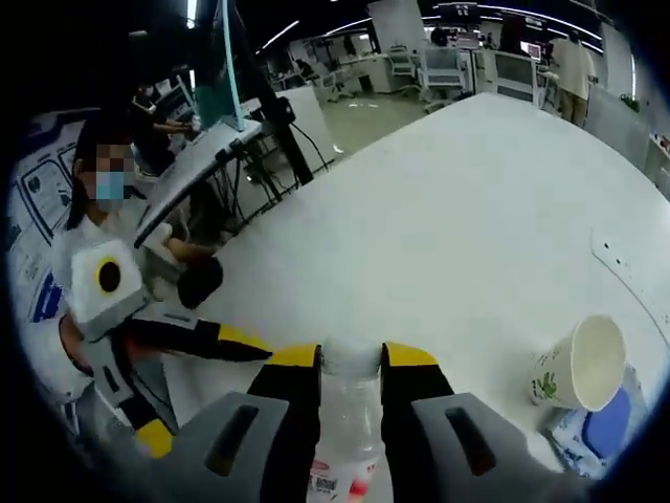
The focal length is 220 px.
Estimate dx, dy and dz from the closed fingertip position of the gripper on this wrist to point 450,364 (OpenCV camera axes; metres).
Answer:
(0.080, 0.050, 0.031)

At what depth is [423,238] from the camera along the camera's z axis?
25.2 cm

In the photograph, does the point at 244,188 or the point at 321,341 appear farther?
the point at 244,188

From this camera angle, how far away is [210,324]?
0.495 ft

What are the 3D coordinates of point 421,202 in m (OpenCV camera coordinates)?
(0.103, -0.058, 0.289)

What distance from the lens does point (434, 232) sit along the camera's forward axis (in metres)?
0.25

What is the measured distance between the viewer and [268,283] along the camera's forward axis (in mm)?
272

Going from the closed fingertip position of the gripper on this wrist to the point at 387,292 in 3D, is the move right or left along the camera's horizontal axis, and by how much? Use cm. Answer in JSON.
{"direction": "right", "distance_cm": 3.1}

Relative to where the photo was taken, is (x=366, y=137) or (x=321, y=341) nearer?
(x=321, y=341)

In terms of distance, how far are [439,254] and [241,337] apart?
0.21 meters

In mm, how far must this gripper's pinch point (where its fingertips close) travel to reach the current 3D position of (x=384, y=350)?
24

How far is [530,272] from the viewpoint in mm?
180

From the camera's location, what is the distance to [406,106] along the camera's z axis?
2642 millimetres

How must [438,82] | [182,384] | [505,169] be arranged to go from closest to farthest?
[182,384]
[505,169]
[438,82]

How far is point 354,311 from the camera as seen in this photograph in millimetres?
219

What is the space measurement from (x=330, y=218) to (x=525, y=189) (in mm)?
311

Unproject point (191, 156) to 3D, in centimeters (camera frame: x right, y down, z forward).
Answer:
(-30.4, -17.2, 32.8)

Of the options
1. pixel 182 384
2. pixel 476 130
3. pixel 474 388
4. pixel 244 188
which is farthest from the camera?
pixel 244 188

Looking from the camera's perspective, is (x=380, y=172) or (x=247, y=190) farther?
(x=247, y=190)

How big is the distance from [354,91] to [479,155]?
178.48 inches

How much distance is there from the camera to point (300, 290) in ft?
0.83

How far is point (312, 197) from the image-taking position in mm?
365

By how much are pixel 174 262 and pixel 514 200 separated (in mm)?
905

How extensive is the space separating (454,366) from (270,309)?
20.8 centimetres

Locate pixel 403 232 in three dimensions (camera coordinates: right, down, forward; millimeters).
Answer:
(70, -15, 266)

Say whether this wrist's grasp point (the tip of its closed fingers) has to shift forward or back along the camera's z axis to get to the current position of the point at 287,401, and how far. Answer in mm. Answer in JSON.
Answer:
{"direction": "back", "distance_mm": 68}

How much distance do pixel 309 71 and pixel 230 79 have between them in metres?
5.31
